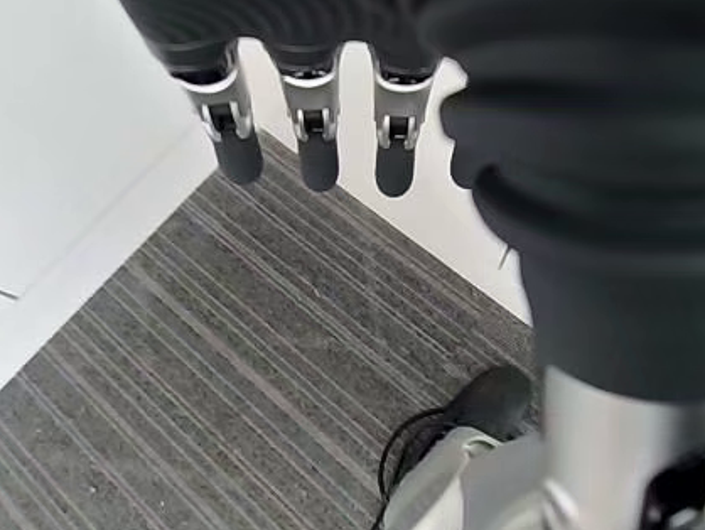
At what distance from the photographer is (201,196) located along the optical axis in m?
0.790

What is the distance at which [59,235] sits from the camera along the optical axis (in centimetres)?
67.3

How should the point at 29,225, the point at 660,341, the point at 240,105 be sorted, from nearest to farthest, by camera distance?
the point at 660,341, the point at 240,105, the point at 29,225

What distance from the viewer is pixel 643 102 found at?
0.158ft

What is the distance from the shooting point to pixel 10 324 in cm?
70.7

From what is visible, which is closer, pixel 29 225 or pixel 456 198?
pixel 456 198

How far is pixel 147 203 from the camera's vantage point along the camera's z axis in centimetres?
74.5

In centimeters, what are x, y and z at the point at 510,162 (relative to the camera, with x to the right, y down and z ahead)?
(2.0, -1.3, 6.4)

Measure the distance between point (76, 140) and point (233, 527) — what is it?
19.00 inches

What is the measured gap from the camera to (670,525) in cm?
8.6

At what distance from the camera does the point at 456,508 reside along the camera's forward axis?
28.5 centimetres

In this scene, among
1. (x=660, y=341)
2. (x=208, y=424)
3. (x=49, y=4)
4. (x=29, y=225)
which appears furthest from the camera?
(x=208, y=424)

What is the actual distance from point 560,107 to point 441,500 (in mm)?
274

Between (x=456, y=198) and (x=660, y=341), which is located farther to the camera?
(x=456, y=198)

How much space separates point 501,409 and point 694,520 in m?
0.545

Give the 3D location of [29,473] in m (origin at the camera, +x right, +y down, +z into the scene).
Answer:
(-0.426, 0.278, 0.736)

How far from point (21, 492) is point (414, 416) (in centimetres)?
53.1

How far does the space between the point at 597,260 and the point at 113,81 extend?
0.631 meters

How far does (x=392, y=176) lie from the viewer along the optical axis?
189 mm

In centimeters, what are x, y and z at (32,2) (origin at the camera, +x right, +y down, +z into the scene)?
(-27.1, -22.4, 49.0)

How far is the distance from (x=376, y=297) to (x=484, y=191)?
0.625 m

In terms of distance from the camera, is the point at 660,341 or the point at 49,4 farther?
the point at 49,4

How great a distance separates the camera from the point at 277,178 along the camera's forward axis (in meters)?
0.775
